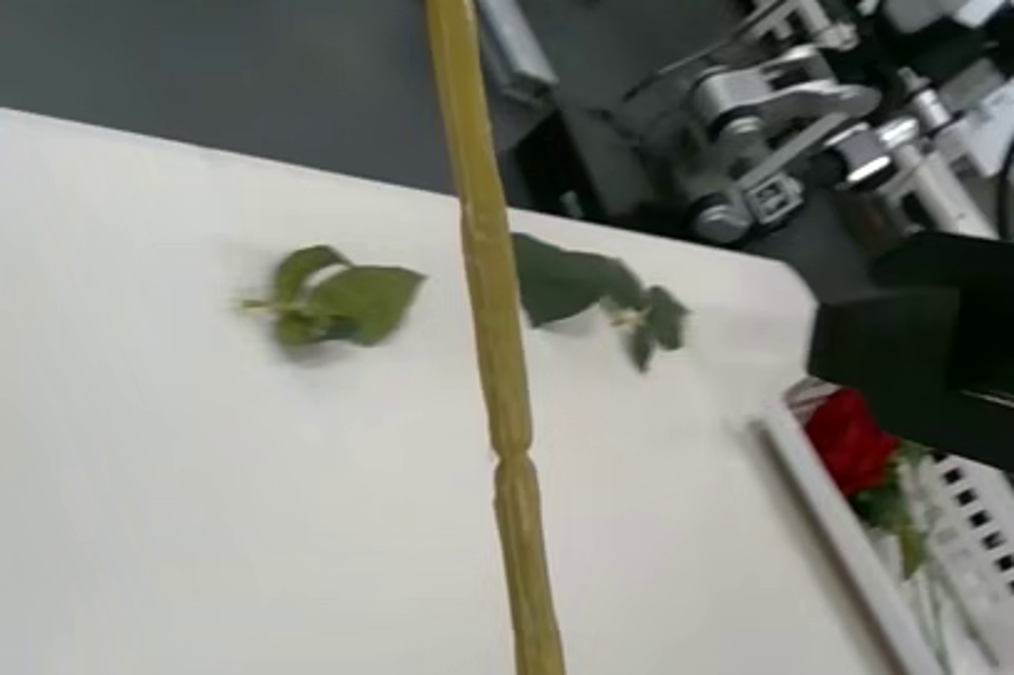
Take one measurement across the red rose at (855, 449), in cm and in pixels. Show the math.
True size ≈ 8.2 cm
Edge pixels: (819, 408), (882, 480)
Size in pixels = √((882 − 819)² + (480 − 408)²) = 96 px
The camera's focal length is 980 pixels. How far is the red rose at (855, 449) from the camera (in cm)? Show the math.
Distance = focal length × true size ÷ size in pixels = 980 × 8.2 ÷ 96 = 83.7 cm
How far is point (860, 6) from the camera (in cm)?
257.0
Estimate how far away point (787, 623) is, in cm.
72.9
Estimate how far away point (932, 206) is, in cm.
310.6
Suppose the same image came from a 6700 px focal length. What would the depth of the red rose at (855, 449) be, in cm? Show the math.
Distance = focal length × true size ÷ size in pixels = 6700 × 8.2 ÷ 96 = 572.3 cm
